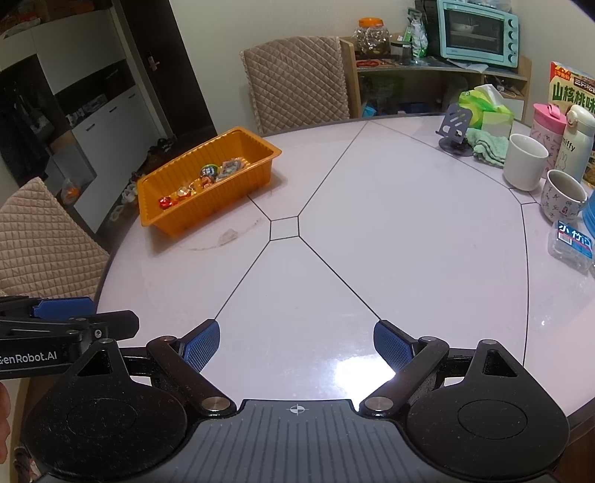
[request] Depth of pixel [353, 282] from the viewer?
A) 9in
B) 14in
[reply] B
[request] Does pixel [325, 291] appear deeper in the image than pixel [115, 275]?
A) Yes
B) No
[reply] B
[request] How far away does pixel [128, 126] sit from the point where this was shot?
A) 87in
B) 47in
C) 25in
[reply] A
